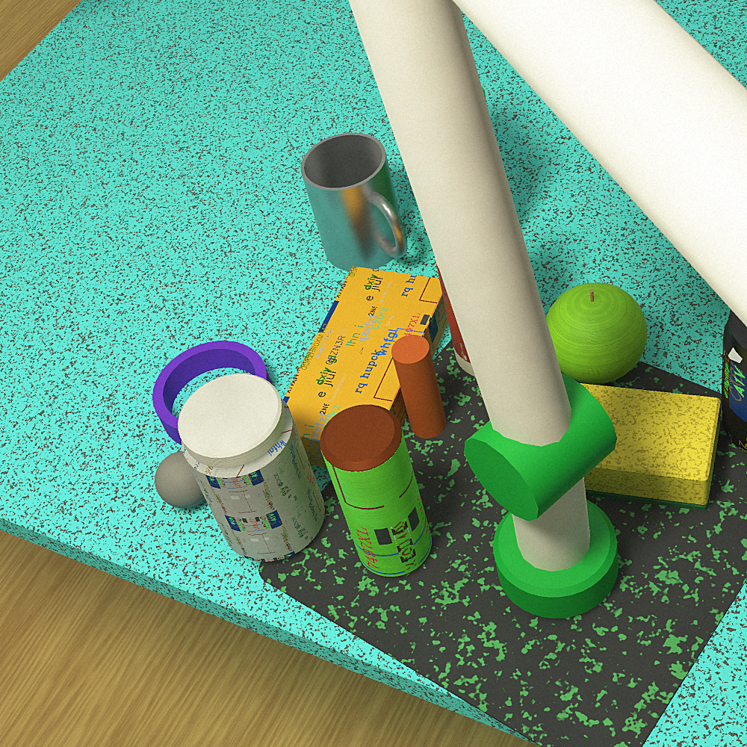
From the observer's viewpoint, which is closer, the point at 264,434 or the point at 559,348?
the point at 264,434

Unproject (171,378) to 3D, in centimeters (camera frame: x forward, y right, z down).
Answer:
(104.0, -16.3, 0.4)

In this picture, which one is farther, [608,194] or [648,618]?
[608,194]

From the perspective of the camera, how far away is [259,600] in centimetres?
91.1

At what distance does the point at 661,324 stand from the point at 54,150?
2.130 ft

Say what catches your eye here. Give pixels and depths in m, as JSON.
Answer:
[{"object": "sponge", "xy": [657, 447], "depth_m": 0.883}, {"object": "ball", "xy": [177, 482], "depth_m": 0.945}]

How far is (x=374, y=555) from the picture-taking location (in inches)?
34.54

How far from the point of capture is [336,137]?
108.3 cm

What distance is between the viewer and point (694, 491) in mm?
873

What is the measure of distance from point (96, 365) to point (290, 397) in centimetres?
20.7

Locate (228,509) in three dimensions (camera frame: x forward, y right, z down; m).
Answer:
(0.876, -0.099, 0.092)

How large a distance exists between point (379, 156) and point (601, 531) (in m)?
0.394

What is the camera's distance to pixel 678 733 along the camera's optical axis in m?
0.792

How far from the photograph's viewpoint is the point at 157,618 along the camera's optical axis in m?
1.871

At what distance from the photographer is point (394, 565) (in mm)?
884

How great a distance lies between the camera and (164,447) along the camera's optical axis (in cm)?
101.9

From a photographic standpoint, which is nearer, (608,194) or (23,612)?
(608,194)

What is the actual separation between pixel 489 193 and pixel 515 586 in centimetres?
31.0
